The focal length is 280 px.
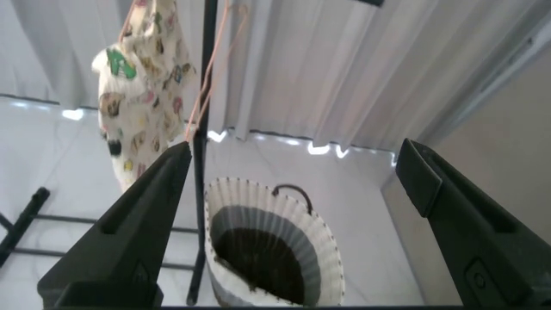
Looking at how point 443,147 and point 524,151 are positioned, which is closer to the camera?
point 524,151

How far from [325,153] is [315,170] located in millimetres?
159

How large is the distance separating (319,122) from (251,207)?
2.754ft

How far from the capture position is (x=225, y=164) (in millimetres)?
1526

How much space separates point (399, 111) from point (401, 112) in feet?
0.070

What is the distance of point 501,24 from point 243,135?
1334 mm

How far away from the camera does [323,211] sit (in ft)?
4.860

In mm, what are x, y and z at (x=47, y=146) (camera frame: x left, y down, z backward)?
(1109, -38, -1340)

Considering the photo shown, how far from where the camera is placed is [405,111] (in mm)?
1663

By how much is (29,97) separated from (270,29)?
1337 millimetres

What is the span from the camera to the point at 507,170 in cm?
103.4

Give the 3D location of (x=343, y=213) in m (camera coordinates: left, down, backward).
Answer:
(-0.371, 0.319, -1.499)

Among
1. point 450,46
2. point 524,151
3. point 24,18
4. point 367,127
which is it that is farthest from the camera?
point 367,127

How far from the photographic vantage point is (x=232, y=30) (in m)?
1.201

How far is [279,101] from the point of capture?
1.567 m

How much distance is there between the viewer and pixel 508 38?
47.99 inches

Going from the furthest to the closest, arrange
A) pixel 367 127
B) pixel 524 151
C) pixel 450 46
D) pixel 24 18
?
pixel 367 127 > pixel 450 46 > pixel 24 18 > pixel 524 151

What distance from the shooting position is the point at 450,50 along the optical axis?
1.387 m

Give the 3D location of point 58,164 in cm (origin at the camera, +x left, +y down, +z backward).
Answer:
(102.5, 4.5, -130.0)

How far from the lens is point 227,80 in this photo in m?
1.405

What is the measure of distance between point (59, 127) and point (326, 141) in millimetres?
1497

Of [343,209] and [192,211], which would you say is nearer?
[192,211]

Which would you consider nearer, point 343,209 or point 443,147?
point 443,147
